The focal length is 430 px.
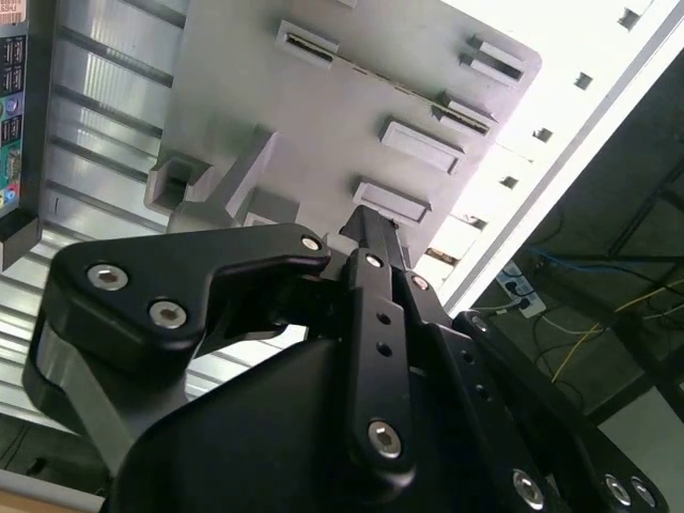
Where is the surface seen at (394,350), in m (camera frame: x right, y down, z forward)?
(0.011, 0.020, 0.087)

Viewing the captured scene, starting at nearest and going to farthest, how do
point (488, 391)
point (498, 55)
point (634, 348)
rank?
point (488, 391) < point (498, 55) < point (634, 348)

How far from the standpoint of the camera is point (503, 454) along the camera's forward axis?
0.234ft

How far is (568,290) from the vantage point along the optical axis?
4.341 ft

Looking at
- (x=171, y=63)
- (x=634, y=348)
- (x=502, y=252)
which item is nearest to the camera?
(x=171, y=63)

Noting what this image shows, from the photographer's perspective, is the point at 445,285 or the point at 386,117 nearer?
the point at 386,117

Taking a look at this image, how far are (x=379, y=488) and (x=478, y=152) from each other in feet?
0.907

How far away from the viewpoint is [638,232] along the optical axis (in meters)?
1.203

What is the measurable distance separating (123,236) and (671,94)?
125.8 centimetres

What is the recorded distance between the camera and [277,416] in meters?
0.069

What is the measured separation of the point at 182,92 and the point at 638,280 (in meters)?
1.442

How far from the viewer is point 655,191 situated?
1147 millimetres

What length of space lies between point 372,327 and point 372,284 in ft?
0.070

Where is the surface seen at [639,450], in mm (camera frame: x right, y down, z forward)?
(1086, 715, 1518)

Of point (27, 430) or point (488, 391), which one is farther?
point (27, 430)

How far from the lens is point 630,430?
1.570 m

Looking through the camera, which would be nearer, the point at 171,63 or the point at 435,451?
the point at 435,451

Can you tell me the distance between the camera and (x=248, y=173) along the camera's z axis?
0.236 metres

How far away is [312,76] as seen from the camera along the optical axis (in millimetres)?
277

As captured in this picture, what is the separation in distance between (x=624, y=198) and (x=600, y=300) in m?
0.350

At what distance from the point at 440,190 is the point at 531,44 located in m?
0.110

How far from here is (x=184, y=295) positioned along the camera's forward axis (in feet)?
0.254

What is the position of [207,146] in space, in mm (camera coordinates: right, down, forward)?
(-96, -77, 306)
